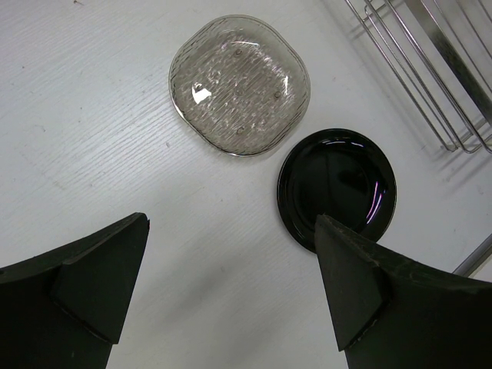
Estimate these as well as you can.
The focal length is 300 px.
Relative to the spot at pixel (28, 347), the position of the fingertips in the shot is higher.
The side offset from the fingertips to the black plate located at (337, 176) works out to 119 millimeters to the right.
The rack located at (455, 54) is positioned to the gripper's right.
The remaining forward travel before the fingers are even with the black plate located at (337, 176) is 155 millimeters.
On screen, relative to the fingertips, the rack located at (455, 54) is higher.
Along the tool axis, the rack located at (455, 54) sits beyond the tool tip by 186 millimeters.
